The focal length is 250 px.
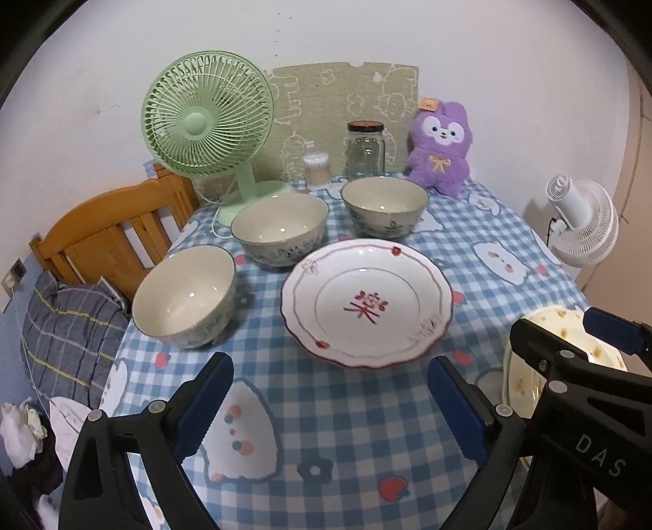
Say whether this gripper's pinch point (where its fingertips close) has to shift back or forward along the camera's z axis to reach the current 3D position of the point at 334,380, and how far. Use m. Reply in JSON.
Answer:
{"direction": "forward", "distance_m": 0.090}

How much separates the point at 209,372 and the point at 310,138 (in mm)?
543

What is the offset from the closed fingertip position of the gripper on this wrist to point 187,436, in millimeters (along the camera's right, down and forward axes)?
(-47, 15, -68)

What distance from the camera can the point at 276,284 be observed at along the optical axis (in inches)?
12.51

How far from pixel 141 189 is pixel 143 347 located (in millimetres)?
466

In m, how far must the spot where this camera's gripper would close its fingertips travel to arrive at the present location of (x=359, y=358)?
0.08

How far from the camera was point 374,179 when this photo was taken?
0.37 m

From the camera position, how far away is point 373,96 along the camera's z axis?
425mm

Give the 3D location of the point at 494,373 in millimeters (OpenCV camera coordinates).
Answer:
(167, 89, 201)

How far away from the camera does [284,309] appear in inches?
9.66

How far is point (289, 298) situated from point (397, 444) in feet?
0.58

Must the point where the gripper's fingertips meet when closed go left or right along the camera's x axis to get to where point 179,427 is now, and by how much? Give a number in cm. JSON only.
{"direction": "left", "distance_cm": 4.7}

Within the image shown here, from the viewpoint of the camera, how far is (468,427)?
0.220ft

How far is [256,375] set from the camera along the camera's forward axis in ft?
0.75

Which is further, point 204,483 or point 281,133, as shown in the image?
point 281,133

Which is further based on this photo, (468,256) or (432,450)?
(468,256)

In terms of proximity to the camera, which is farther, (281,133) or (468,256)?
(281,133)

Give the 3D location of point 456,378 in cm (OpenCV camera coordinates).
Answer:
(5.1, 3.7, 8.6)

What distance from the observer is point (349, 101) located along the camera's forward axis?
434mm

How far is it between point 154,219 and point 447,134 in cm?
75.0

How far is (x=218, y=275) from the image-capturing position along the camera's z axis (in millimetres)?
264

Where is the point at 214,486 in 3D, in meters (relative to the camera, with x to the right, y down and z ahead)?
(-0.100, 0.175, 0.148)

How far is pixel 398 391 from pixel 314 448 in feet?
0.29

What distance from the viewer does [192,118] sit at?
248 mm

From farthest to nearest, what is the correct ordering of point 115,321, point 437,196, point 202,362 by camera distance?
1. point 115,321
2. point 437,196
3. point 202,362

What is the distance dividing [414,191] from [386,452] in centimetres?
34.3

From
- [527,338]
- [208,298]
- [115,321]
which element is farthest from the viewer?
[115,321]
